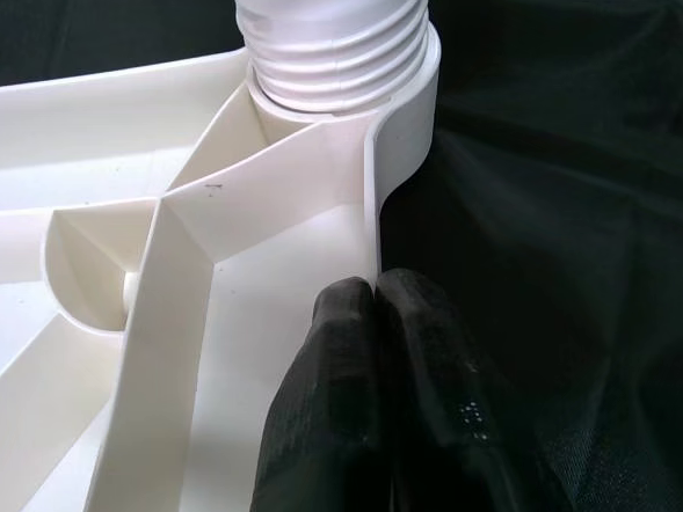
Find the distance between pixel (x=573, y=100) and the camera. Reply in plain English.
The camera sees pixel (x=573, y=100) at a depth of 166 mm.

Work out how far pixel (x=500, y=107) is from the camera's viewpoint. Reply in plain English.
Relative to the camera, pixel (x=500, y=107) sits at a depth of 170 mm.

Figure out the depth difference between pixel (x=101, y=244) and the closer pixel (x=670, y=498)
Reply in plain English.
Pixel (x=101, y=244) is farther from the camera than pixel (x=670, y=498) by 59 mm.

